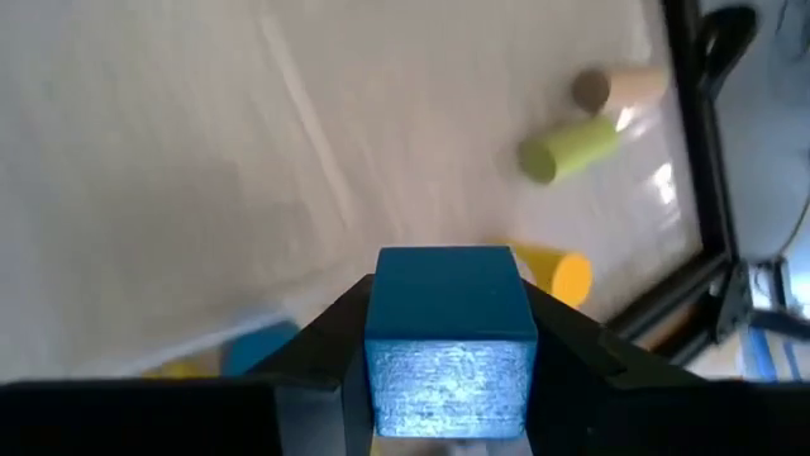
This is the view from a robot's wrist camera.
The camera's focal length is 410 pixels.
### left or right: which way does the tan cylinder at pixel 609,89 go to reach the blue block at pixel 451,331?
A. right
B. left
B

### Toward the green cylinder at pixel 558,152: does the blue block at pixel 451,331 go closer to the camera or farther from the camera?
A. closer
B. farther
B

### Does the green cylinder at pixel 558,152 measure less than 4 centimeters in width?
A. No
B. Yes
B

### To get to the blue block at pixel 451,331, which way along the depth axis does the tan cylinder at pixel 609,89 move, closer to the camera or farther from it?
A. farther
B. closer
B

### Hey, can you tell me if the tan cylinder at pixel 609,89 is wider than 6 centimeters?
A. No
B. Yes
A

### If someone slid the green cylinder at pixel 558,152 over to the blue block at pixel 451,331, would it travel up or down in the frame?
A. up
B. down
B

